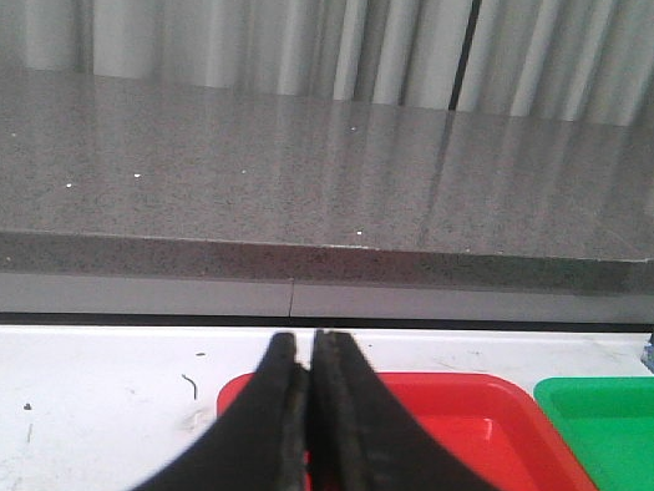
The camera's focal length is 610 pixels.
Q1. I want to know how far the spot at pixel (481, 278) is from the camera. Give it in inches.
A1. 25 in.

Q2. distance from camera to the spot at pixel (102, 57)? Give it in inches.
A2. 43 in.

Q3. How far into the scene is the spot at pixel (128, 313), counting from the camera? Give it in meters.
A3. 0.60 m.

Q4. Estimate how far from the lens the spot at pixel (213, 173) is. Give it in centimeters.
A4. 73 cm.

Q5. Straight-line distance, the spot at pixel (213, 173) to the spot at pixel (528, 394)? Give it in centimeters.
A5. 42 cm.

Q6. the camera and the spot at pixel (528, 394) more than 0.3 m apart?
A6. Yep.

